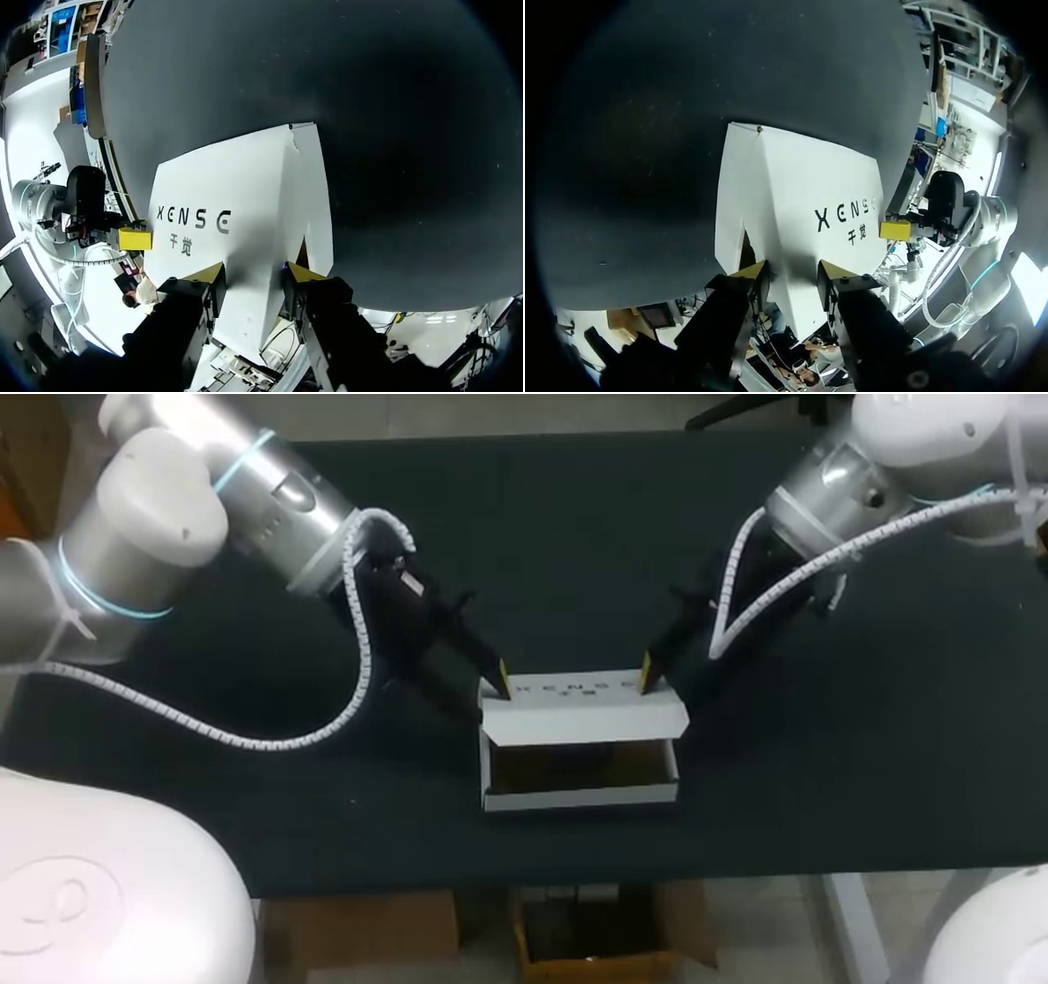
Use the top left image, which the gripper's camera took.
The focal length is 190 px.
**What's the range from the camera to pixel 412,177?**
about 10.2 centimeters

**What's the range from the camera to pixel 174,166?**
about 18.7 centimeters

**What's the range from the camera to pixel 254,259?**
about 10.5 centimeters

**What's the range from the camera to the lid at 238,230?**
about 11.5 centimeters

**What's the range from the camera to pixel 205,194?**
about 14.1 centimeters

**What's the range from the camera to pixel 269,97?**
about 14.5 centimeters

